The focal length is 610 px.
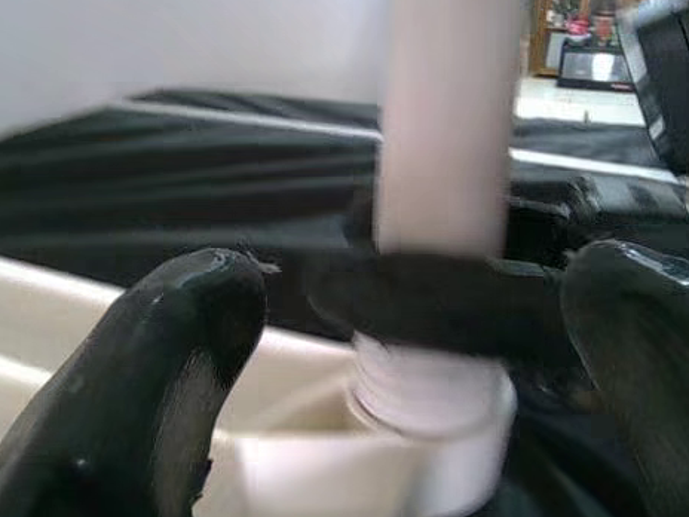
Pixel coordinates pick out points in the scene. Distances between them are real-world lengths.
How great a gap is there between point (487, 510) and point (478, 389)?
0.050m

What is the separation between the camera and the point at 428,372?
0.639 ft

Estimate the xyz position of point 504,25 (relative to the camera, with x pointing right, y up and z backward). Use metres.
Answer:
(0.043, 0.062, -0.159)

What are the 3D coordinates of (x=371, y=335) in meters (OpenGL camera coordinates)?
(0.009, -0.023, -0.184)

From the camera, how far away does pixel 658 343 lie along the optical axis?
73 millimetres

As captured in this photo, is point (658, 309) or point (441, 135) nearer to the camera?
point (658, 309)

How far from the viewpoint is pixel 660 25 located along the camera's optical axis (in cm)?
14.5

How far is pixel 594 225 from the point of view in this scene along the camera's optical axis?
0.171 m

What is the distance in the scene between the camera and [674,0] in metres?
0.143

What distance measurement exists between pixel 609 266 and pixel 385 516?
0.462 feet

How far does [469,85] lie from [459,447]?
0.122 m

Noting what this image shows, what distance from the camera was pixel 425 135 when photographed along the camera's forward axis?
17.0cm

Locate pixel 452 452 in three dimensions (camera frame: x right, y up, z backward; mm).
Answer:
(37, -67, -208)

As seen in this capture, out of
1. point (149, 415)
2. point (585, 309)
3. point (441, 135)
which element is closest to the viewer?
point (149, 415)

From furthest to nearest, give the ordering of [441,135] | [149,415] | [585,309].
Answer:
[441,135], [585,309], [149,415]

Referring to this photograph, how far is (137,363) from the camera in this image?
0.213 ft

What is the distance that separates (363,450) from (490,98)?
0.123 meters

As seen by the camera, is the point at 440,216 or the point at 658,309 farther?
the point at 440,216

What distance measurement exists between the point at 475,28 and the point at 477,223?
0.054 metres

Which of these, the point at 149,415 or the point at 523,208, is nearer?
the point at 149,415

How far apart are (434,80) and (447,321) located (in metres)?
0.068

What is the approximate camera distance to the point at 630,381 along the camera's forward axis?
7.9cm

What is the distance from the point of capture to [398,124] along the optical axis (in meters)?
0.174
